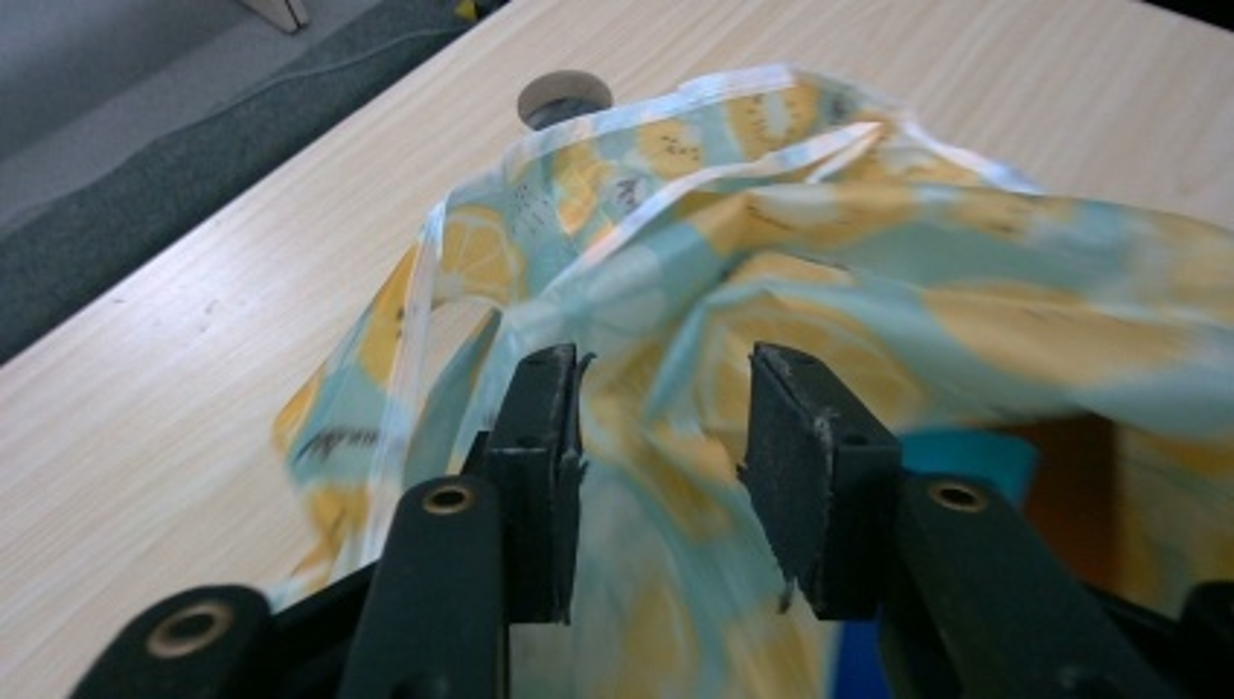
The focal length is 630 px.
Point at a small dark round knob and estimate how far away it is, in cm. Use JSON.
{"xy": [566, 97], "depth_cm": 33.3}
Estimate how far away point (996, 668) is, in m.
0.047
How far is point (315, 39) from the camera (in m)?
1.345
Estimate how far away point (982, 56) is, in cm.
33.2
